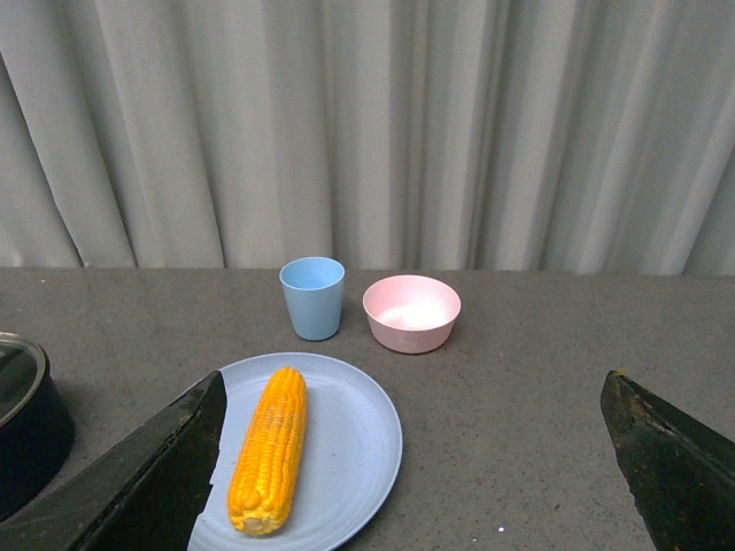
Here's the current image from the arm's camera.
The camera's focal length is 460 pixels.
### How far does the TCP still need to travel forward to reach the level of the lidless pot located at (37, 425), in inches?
7.4 in along the approach axis.

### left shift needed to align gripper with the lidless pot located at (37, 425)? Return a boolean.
True

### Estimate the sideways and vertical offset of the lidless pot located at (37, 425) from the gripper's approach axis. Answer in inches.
Go 11.2 in left and 8.8 in down.

